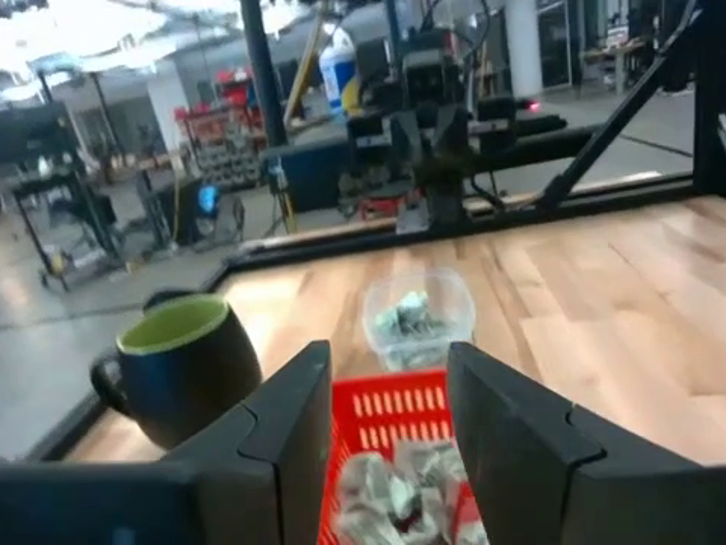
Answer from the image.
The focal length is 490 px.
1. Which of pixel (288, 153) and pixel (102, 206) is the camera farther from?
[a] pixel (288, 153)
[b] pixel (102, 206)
[b] pixel (102, 206)
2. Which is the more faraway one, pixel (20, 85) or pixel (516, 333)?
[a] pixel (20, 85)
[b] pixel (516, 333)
[a] pixel (20, 85)
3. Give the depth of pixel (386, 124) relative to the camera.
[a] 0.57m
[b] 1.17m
[a] 0.57m
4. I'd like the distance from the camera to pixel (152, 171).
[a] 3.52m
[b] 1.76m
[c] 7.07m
[a] 3.52m
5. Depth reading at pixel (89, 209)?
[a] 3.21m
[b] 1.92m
[a] 3.21m
